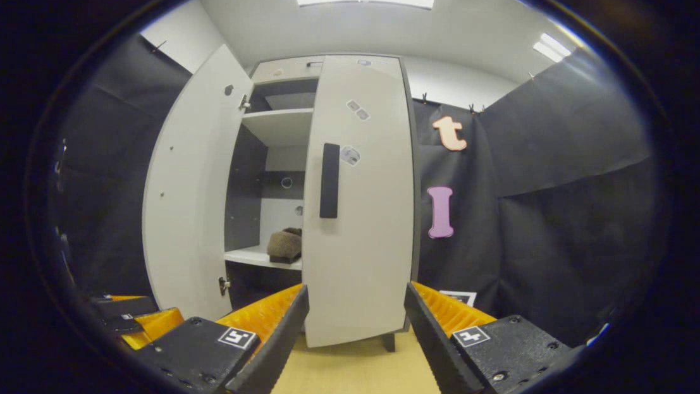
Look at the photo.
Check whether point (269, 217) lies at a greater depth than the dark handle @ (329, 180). yes
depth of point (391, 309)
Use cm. Around 41.0 centimetres.
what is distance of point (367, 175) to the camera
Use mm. About 459 millimetres from the camera.
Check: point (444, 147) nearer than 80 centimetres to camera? no
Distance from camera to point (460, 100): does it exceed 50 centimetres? yes
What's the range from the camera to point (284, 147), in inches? Looks like 30.2 inches.
